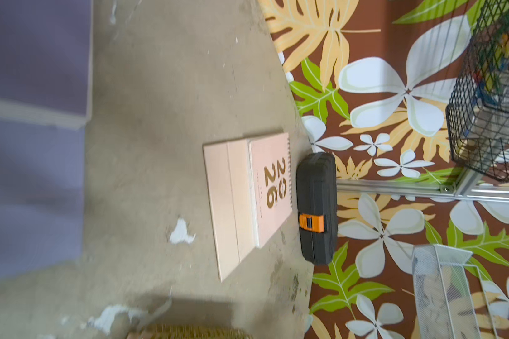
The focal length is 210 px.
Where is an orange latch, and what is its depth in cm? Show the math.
Pixel: (311, 222)
Opposite edges: (299, 222), (324, 224)
Apparent size = √((324 - 299)² + (224 - 222)²) = 25 px
Real size ≈ 5.6 cm
Depth = focal length × real size / apparent size = 210 × 5.6 / 25 = 47.0 cm
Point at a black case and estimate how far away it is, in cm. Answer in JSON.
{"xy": [315, 172], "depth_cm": 45.4}
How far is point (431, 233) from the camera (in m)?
0.612
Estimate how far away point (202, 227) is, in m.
0.225
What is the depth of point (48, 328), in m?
0.119
